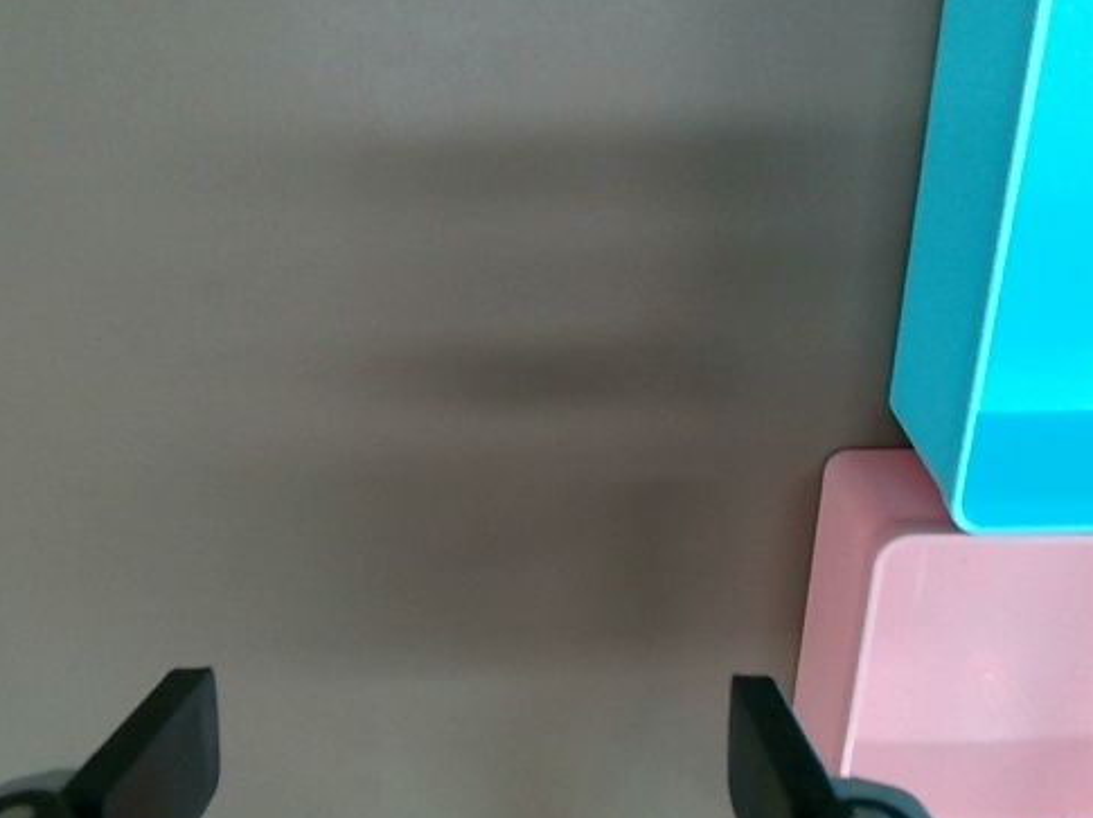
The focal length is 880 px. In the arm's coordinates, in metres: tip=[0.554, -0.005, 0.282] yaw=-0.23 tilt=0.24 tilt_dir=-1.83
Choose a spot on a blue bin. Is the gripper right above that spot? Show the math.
Blue bin: at (1071, 395)
Where the gripper would land: (515, 300)
Gap right in the image ~ 0.290 m
Gap up in the image ~ -0.054 m
Image right, in the arm's axes = (cos(yaw), sin(yaw)) = (cos(-0.23), sin(-0.23)) = (0.974, -0.228)
Image up, in the arm's axes = (-sin(yaw), cos(yaw)) = (0.228, 0.974)
Move = gap right * image right + gap up * image up = 0.290 * (0.974, -0.228) + (-0.054) * (0.228, 0.974) = (0.270, -0.119) m
Goal = tip + move = (0.554, -0.005) + (0.270, -0.119) = (0.824, -0.124) m
Distance to move = sqrt(0.270**2 + (-0.119)**2) = 0.295 m
Lined up (within 0.02 m)? 0.295 >= 0.02, so no
